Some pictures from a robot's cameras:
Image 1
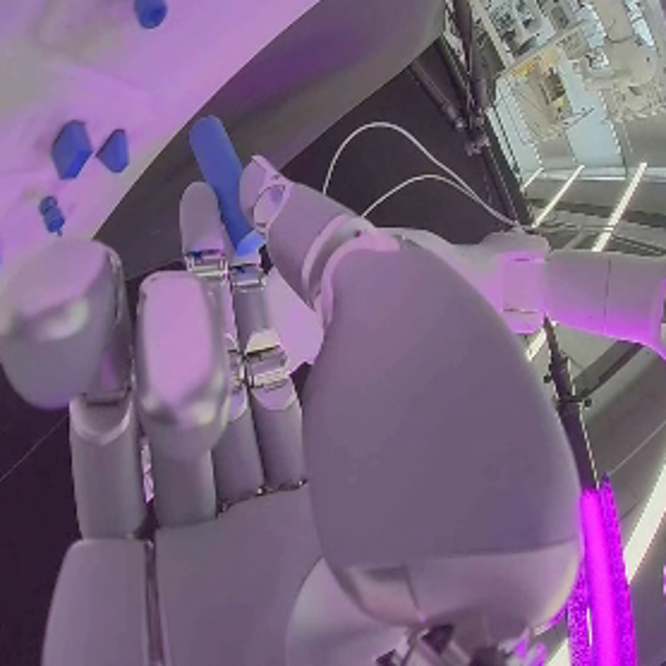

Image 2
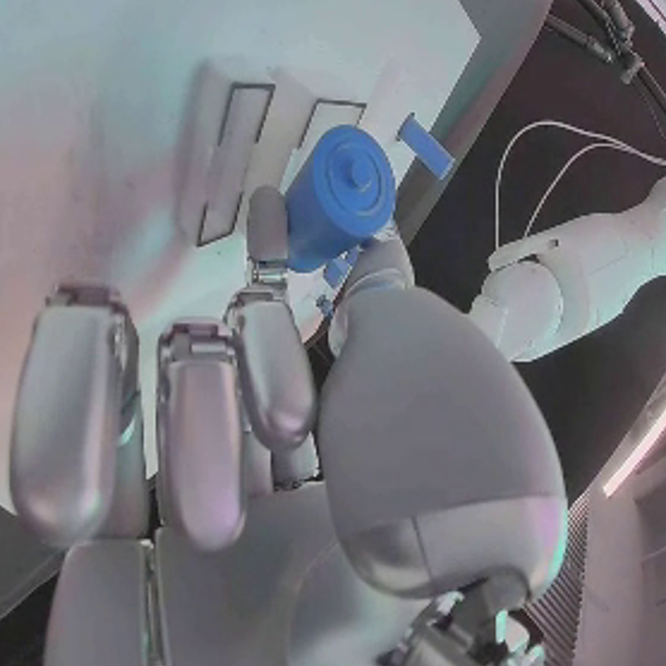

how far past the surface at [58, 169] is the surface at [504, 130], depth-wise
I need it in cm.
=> 52.7 cm
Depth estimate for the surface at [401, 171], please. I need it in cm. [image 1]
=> 63.3 cm
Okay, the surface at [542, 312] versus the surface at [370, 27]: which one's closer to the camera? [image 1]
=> The surface at [370, 27]
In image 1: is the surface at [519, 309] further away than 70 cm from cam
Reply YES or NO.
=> NO
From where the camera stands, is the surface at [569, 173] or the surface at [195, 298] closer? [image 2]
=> The surface at [195, 298]
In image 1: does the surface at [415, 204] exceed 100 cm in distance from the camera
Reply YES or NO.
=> NO
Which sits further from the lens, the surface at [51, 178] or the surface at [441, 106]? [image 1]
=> The surface at [441, 106]
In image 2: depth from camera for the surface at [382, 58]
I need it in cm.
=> 14.7 cm
